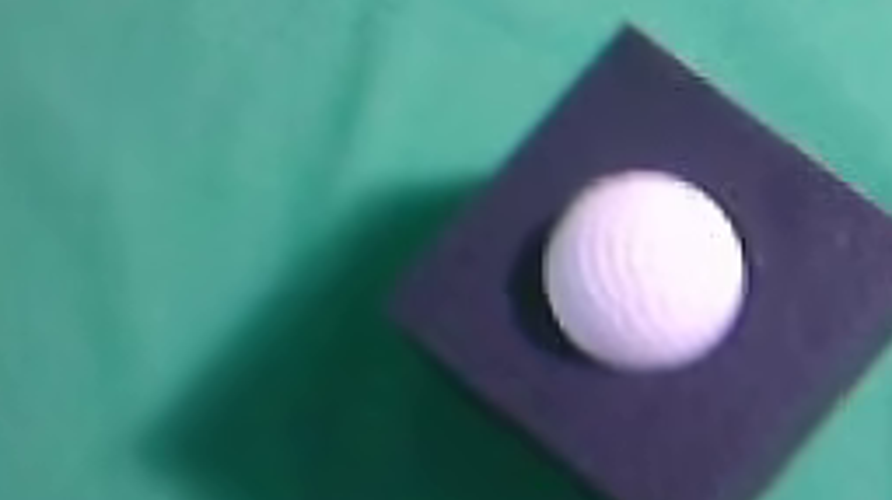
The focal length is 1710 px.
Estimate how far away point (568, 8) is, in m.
0.463
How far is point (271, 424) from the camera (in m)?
0.446
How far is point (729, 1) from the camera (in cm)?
45.8
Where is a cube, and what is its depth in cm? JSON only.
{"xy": [792, 340], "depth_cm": 35.2}
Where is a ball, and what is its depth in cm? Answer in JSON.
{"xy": [645, 267], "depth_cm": 34.3}
